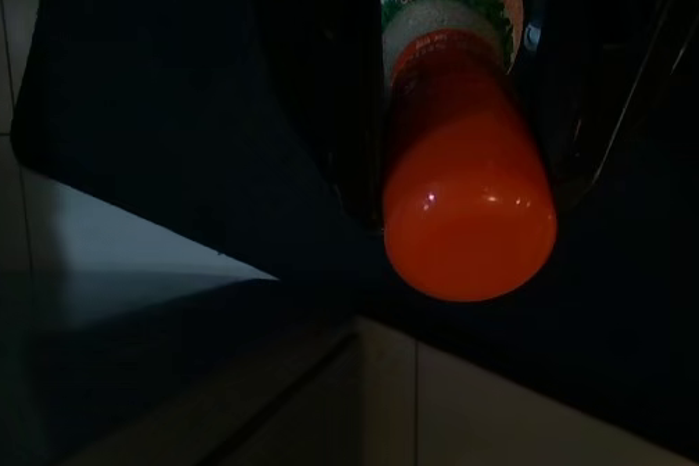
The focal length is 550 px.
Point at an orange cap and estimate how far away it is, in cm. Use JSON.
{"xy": [466, 196], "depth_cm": 7.1}
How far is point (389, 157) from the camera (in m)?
0.083
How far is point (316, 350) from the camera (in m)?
0.618
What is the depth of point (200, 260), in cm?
79.1
